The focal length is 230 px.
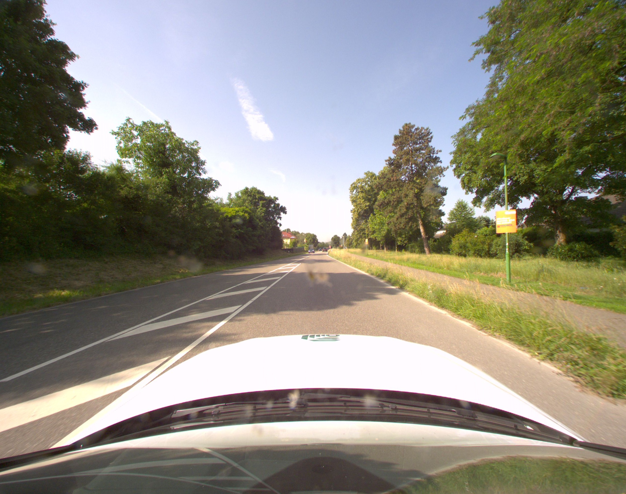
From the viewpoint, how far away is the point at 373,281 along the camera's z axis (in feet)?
34.0

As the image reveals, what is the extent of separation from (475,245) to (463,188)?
25.9 ft

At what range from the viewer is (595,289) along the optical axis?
6.92 metres

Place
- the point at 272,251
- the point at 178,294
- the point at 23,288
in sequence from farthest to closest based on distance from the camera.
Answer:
the point at 272,251 > the point at 23,288 > the point at 178,294

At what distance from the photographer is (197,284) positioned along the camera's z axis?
35.0 ft

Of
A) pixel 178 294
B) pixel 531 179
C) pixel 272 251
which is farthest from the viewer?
pixel 272 251

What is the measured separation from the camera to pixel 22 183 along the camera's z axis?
11.4 meters

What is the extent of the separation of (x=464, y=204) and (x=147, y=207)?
138 ft

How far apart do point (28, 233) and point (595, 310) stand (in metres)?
21.6

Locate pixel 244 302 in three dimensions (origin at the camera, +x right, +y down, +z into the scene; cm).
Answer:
(-207, 160, 663)

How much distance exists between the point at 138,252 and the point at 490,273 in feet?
71.3

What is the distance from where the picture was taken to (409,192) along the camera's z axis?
27.7 m

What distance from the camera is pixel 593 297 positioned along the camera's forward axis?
638cm

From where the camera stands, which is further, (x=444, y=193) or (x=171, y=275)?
(x=444, y=193)

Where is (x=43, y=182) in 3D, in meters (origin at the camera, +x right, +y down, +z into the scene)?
(-14.91, -3.40, 12.77)

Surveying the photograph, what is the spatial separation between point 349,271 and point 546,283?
900cm

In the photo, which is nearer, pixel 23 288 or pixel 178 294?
pixel 178 294

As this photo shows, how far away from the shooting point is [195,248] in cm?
2035

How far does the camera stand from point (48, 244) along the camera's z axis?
12268mm

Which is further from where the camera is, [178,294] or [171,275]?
[171,275]

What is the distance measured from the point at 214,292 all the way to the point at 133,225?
1342cm

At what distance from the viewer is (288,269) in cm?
1649

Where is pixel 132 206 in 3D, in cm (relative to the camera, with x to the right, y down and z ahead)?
(-1387, -287, 1756)
